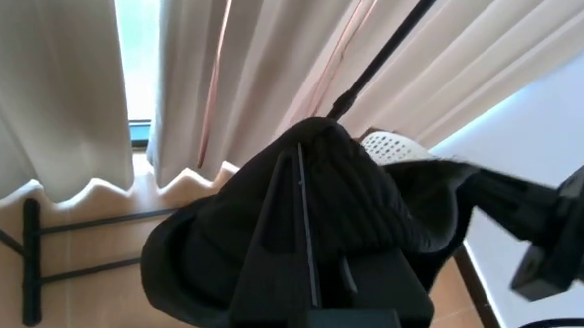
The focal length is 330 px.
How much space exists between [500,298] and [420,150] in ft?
2.471

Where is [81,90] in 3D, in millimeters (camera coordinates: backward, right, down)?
(-767, -502, -174)

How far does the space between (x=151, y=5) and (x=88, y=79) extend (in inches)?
9.77

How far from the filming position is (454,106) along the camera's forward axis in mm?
1350

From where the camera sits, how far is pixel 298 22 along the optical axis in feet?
2.490

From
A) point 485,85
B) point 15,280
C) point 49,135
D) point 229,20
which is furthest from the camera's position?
point 485,85

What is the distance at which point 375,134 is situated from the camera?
55.98 inches

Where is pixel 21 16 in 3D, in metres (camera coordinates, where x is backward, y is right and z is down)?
(-0.568, -0.477, -0.261)

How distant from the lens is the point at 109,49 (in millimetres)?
647

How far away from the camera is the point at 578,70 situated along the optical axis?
1157 millimetres

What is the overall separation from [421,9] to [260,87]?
1.852 feet

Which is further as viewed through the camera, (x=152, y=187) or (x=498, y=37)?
(x=152, y=187)

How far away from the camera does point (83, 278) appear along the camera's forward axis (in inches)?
41.64

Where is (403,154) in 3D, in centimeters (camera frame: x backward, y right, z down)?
(-150.9, 51.2, -4.4)

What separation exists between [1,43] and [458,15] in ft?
3.254

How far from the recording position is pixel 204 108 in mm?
952

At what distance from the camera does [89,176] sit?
44.49 inches

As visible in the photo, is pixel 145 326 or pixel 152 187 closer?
pixel 145 326

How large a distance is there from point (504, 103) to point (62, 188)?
1.727 m

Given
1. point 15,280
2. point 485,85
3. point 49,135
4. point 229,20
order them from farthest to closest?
1. point 485,85
2. point 15,280
3. point 49,135
4. point 229,20

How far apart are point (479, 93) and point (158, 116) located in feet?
3.884

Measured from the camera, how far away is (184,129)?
1004 millimetres

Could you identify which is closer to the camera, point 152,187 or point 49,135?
point 49,135
